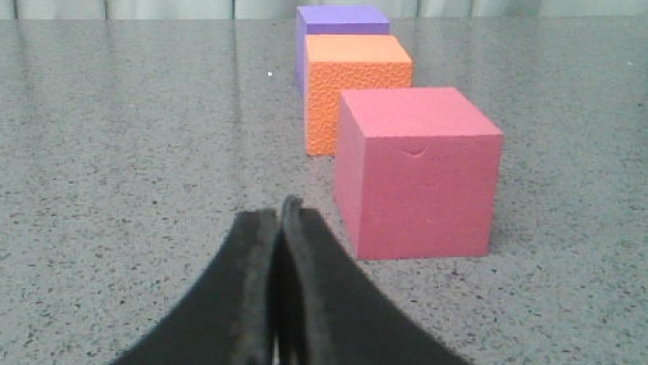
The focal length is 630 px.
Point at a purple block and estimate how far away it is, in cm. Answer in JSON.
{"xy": [315, 18], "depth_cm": 46.7}
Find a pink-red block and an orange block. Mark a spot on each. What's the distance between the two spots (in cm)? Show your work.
Pink-red block: at (417, 152), depth: about 26.6 cm
Orange block: at (340, 62), depth: about 36.3 cm
Offset in the image plane: about 5.0 cm
Depth offset = 36.3 - 26.6 = 9.7 cm
Total distance = sqrt(offset in the image plane^2 + depth offset^2) = sqrt(5.0^2 + 9.7^2) = 10.9 cm
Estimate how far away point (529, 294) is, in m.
0.260
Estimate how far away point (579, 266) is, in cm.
27.9
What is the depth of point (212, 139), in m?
0.407
